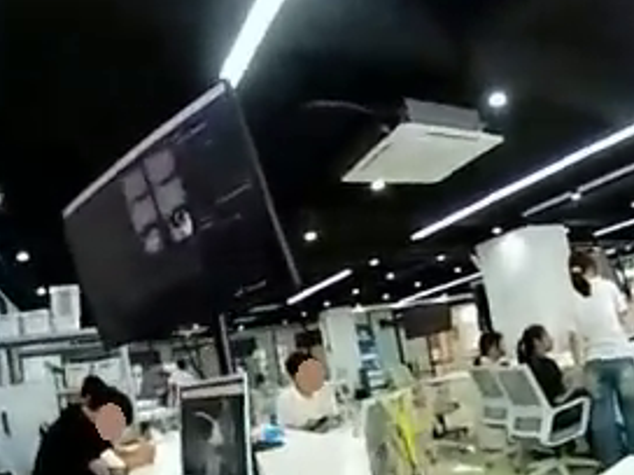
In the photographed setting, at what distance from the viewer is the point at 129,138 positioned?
3.112m

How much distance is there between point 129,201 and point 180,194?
153 mm

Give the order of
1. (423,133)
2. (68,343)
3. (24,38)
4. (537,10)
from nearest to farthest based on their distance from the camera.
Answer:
(24,38) → (537,10) → (423,133) → (68,343)

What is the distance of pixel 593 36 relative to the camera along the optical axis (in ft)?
8.429

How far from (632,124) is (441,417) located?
3.332 meters

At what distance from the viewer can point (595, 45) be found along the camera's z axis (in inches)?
104.13

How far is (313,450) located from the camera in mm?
2084

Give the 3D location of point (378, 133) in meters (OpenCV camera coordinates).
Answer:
(0.413, -0.713, 3.273)

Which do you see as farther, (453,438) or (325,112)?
(453,438)

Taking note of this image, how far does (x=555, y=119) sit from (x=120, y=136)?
3.292 metres

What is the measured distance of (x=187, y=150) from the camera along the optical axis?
817 mm

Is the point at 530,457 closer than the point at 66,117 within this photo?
No

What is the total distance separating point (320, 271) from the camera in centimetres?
479.6

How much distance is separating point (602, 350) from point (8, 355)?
5199mm

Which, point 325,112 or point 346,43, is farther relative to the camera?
point 325,112

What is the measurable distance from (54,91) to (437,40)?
223.7 centimetres

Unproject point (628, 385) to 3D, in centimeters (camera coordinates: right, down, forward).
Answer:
(196.9, 88.5, 253.6)

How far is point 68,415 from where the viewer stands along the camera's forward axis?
2114 mm

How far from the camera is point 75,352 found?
14.306 ft

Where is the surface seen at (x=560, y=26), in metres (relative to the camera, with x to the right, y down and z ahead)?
(1.432, -1.327, 2.506)

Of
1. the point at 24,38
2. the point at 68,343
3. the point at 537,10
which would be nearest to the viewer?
the point at 24,38

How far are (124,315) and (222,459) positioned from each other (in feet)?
1.243

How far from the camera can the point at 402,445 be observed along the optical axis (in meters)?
2.519
